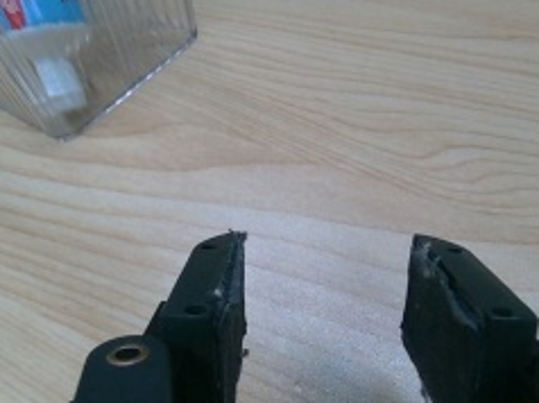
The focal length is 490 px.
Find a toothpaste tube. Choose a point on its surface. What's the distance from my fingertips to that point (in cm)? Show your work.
Where the fingertips would meet: at (325, 286), depth ≈ 11.2 cm
Toothpaste tube: at (35, 12), depth ≈ 15.2 cm
Forward = object depth − fingertip depth = 15.2 − 11.2 = 4.0 cm
Right of the fingertips ≈ -8.7 cm
Down from the fingertips ≈ -8.3 cm
Straight-line distance = √(forward² + right² + down²) = √(4.0² + (-8.7)² + (-8.3)²) = 12.7 cm
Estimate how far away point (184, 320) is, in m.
0.074
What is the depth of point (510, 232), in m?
0.147
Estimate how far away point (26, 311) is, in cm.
14.6
